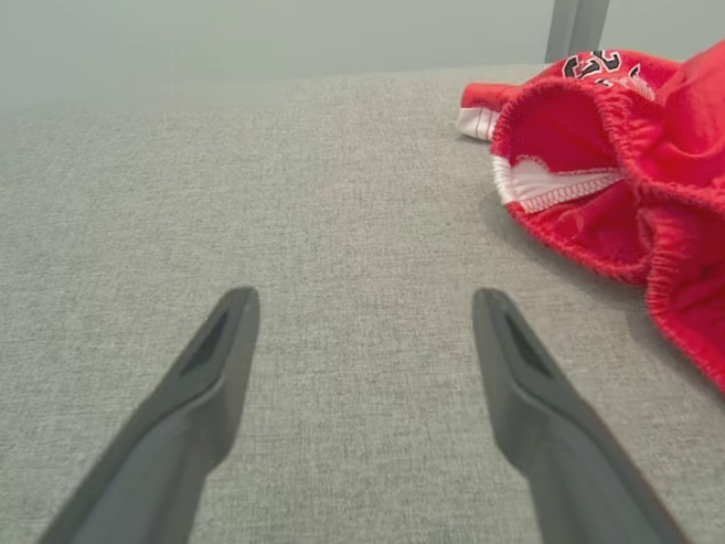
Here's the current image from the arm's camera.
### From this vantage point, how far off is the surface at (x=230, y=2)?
0.625 m

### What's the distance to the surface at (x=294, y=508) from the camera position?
0.154 m

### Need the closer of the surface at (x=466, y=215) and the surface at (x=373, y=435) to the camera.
the surface at (x=373, y=435)

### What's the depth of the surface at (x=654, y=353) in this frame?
0.187 m

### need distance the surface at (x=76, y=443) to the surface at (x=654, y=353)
0.196 m

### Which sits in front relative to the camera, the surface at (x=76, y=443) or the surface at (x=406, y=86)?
the surface at (x=76, y=443)

